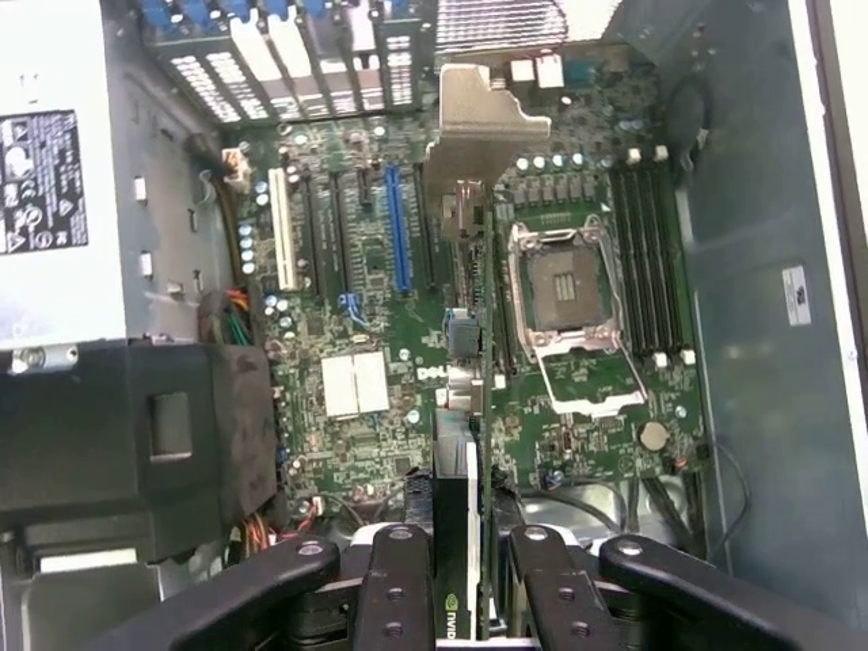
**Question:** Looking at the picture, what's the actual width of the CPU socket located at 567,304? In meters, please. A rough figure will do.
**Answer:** 0.08 meters, roughly.

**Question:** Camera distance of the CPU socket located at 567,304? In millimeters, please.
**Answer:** About 386 millimeters.

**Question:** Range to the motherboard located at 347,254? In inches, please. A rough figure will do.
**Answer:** It's about 15 inches away.

